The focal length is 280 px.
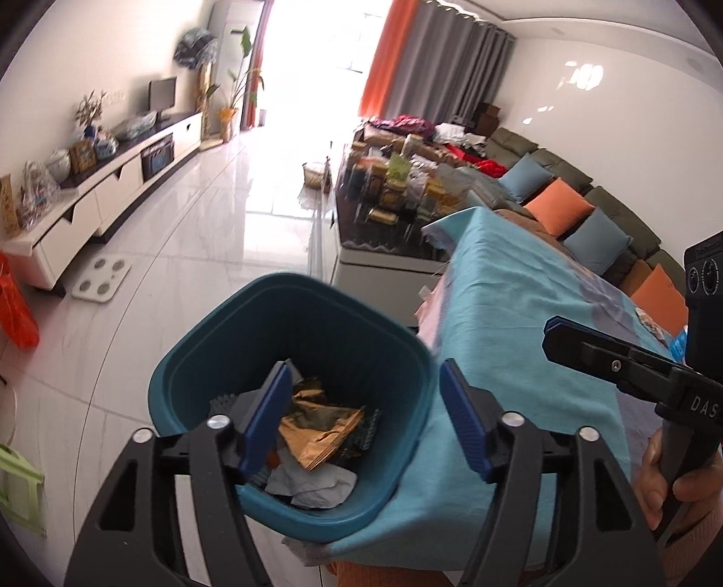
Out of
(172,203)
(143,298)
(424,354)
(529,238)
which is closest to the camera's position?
(424,354)

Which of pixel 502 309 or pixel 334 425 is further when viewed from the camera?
pixel 334 425

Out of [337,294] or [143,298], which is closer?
[337,294]

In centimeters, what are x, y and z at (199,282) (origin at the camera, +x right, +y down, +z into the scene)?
(-71.3, -4.8, 109.6)

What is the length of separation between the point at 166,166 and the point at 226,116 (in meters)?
1.195

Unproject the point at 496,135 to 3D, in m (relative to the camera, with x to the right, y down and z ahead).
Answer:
(1.494, -1.759, 2.525)

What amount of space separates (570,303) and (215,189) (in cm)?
207.6

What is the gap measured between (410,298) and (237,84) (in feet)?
9.930

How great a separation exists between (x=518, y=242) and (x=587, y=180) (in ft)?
6.945

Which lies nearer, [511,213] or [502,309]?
[502,309]

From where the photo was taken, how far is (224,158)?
7.012 ft

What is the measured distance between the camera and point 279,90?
3.060 metres

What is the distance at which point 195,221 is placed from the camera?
140.2 cm

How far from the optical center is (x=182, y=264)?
1.144 metres

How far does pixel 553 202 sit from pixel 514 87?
2.239 m

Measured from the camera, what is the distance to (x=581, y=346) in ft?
0.318

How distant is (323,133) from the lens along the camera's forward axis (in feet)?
10.404

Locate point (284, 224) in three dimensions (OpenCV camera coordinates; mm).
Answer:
(-453, -408, 1586)

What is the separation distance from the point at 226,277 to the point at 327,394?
103.6 centimetres

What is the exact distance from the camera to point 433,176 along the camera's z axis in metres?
1.070

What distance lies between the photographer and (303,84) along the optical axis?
305.9cm

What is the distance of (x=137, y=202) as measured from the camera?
1.336m

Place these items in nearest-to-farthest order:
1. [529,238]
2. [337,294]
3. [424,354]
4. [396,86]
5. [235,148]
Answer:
[424,354] < [337,294] < [529,238] < [235,148] < [396,86]
